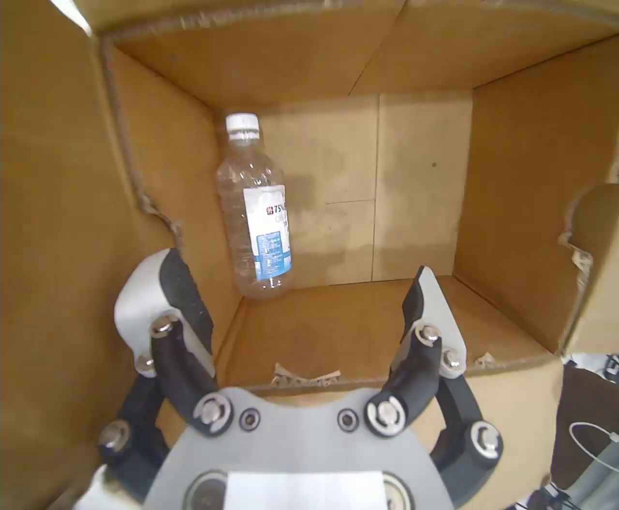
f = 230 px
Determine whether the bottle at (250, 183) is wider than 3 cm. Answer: yes
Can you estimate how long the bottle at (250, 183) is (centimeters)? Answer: approximately 18.6 cm
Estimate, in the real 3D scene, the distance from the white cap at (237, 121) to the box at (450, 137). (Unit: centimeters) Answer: approximately 23.3 cm
